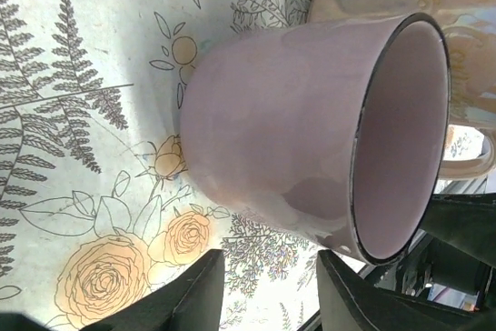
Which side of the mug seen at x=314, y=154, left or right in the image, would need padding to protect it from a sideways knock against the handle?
right
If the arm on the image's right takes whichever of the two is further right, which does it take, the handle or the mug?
the handle
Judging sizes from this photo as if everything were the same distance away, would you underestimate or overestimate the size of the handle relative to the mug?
underestimate
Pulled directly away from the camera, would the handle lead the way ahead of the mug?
yes
